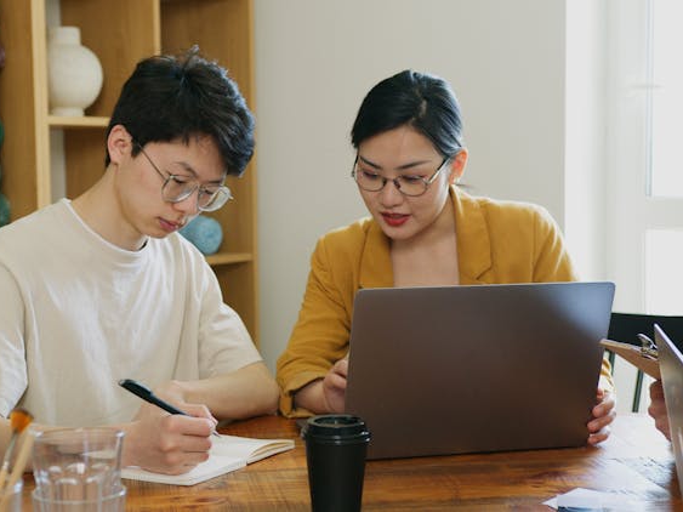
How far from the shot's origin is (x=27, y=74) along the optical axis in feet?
8.89

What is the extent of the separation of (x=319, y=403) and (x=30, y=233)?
0.56 m

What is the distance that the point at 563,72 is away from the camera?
9.88 feet

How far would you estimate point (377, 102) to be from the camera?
2.03 m

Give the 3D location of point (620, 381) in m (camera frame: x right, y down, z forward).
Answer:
(0.82, 0.37, 3.21)

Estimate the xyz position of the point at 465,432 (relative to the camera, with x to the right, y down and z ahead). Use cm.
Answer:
(18, 25, 156)

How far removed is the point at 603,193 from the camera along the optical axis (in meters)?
3.28

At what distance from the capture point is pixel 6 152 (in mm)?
2766

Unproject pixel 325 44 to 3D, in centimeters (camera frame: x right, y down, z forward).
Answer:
(-5, -65, 335)

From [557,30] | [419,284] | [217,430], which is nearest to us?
[217,430]

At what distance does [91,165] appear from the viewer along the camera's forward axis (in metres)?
3.15

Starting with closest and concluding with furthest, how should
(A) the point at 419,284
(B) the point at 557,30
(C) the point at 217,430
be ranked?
(C) the point at 217,430
(A) the point at 419,284
(B) the point at 557,30

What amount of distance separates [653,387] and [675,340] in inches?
22.4

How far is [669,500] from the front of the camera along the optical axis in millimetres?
1352

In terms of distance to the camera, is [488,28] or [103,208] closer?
[103,208]

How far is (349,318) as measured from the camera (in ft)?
6.95

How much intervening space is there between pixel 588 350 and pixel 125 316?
0.82 m

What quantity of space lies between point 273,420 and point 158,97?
58cm

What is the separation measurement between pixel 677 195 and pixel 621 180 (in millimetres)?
166

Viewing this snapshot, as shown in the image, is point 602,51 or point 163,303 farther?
point 602,51

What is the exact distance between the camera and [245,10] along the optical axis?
3.36 m

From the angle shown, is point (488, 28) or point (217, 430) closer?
point (217, 430)

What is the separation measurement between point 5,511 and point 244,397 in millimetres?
947
